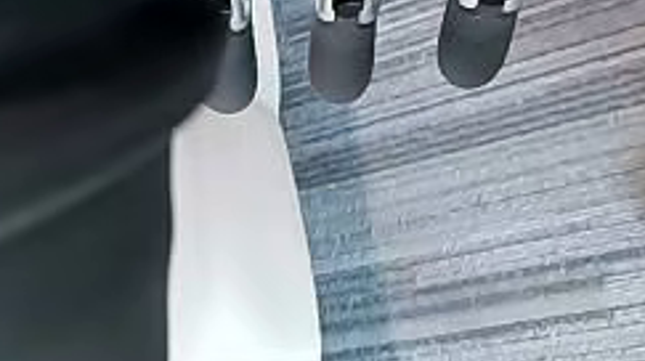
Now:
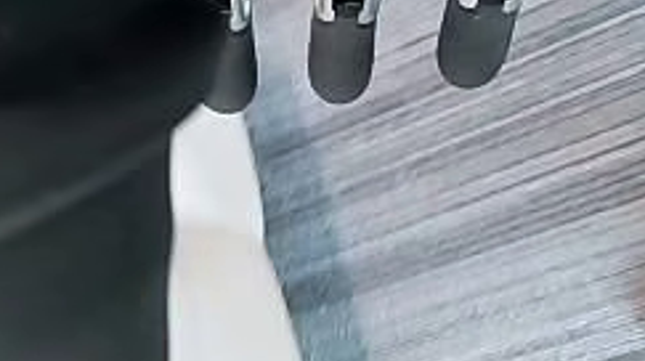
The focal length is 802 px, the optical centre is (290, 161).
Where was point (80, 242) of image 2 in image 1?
on the gripper
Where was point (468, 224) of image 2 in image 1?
[481, 111]
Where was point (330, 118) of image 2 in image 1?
out of view
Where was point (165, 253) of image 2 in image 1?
on the gripper
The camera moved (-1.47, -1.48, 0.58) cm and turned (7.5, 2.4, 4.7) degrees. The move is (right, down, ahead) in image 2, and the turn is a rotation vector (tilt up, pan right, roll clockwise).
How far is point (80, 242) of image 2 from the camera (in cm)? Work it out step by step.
Same point in image 1: it moves with the camera, so can't triangulate
Depth ~ 6.5 cm
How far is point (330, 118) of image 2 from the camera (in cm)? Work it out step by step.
Same point in image 1: out of view, so can't triangulate
Depth ~ 63.5 cm
